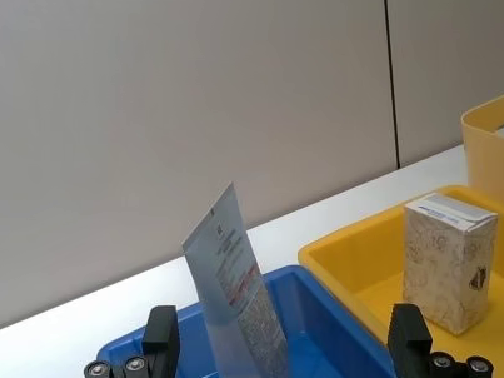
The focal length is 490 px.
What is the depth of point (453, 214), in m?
0.349
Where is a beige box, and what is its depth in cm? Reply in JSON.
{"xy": [449, 240], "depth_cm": 34.8}
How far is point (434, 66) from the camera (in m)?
0.593
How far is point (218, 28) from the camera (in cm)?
47.4
